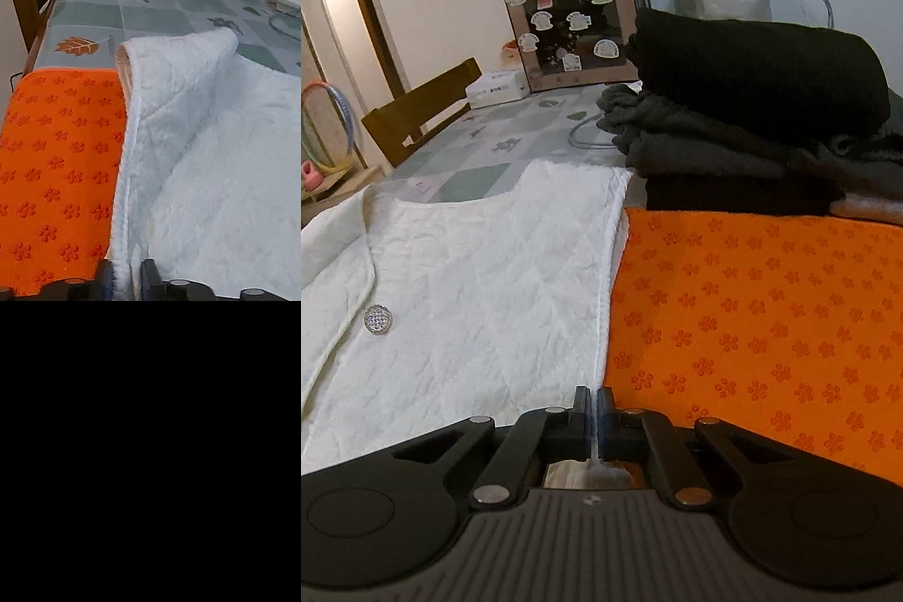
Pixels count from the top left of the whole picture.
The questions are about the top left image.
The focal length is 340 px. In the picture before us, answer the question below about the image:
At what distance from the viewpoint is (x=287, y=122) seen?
0.272 m

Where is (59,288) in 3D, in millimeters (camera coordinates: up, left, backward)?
(-40, 27, -92)

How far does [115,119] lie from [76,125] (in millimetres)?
30

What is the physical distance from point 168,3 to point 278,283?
45.9 centimetres

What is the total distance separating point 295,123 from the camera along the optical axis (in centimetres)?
27.4

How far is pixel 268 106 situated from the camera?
0.918 ft

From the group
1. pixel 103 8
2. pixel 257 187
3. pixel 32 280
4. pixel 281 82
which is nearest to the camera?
pixel 32 280

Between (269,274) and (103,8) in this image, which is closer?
(269,274)

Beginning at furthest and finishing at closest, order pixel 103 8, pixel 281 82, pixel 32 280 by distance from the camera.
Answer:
pixel 103 8
pixel 281 82
pixel 32 280

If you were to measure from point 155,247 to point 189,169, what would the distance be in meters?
0.061

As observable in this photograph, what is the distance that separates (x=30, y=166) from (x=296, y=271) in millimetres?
176

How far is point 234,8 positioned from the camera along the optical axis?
537 mm

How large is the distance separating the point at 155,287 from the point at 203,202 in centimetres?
9.1

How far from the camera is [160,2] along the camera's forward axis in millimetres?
507

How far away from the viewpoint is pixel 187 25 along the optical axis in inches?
17.40

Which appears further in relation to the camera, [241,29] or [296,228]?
[241,29]

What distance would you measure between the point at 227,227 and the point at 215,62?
131 mm

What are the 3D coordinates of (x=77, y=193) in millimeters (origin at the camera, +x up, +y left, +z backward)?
(-26, 44, -203)

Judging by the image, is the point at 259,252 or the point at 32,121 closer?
the point at 259,252

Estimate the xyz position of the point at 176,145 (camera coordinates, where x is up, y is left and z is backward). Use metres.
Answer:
(0.003, -0.016, -0.209)

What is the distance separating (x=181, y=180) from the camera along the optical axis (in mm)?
199

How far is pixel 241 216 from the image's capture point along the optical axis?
189 mm

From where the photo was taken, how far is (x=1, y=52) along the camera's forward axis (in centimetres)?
97.5
